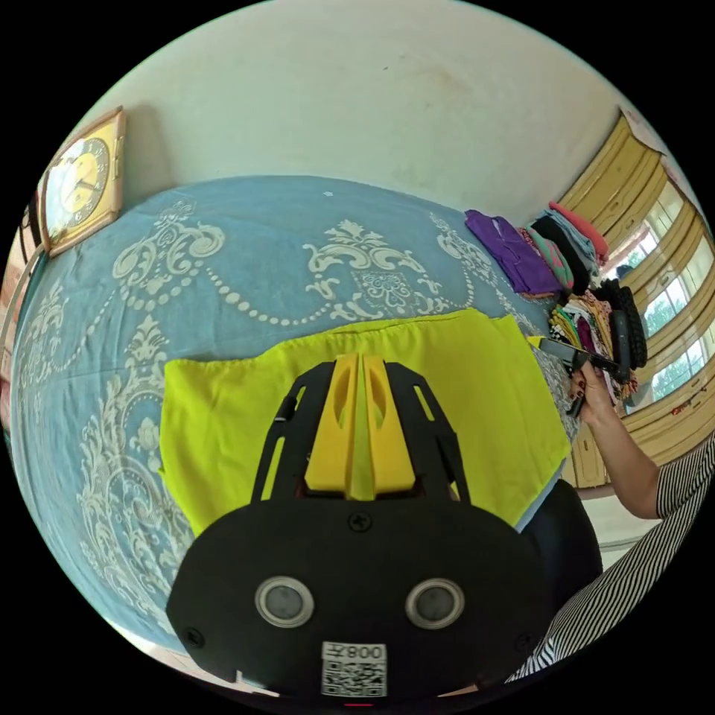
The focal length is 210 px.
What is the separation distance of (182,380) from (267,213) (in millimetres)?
593

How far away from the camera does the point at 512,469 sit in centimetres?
39.6

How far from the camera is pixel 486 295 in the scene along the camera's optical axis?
74.2cm

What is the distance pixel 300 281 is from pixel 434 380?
394mm

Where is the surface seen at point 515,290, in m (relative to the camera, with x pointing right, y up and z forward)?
(0.830, 0.384, 0.884)

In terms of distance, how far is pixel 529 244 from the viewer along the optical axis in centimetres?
108.2

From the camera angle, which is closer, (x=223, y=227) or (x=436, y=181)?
(x=223, y=227)

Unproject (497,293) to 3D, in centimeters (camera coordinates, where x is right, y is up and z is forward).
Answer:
(61.7, 31.1, 78.6)

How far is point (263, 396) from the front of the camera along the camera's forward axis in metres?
0.302

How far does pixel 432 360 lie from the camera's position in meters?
0.463

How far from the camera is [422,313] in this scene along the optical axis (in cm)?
56.2

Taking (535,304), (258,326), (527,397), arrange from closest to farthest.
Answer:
(258,326) → (527,397) → (535,304)

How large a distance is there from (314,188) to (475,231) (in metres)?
0.949

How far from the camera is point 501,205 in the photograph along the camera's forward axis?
3.842ft

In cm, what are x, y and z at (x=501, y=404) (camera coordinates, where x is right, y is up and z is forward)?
(37.4, -10.9, 46.8)

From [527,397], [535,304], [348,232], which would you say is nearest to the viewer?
[527,397]

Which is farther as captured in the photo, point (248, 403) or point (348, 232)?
point (348, 232)

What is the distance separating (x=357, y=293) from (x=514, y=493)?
2.124 feet

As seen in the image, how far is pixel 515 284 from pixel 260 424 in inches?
49.46

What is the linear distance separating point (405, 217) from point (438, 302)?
52.3 cm

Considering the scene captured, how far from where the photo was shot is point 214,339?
0.357 metres

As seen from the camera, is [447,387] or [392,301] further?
[392,301]

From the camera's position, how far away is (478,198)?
1.105 meters
